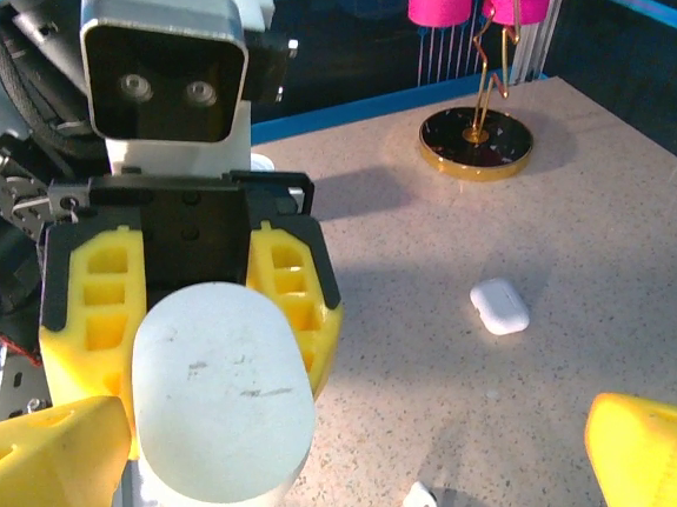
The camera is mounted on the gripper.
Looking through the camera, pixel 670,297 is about 455 millimeters away.
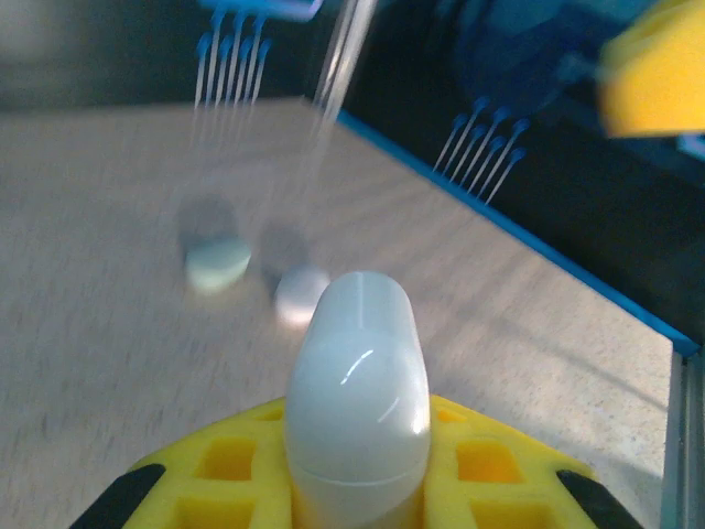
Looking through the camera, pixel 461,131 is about 712 millimeters away.
